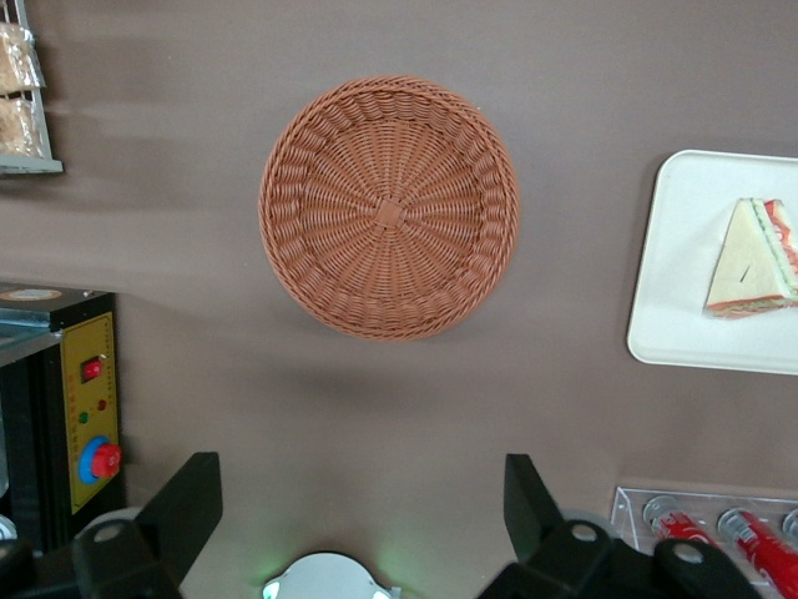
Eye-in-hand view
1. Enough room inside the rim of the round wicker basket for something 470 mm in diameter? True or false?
false
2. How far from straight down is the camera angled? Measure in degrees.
12
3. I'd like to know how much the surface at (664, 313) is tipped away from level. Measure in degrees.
1
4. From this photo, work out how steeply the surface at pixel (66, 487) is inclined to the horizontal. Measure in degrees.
83
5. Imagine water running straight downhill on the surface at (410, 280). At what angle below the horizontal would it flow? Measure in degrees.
7
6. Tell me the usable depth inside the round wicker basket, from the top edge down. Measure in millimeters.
46
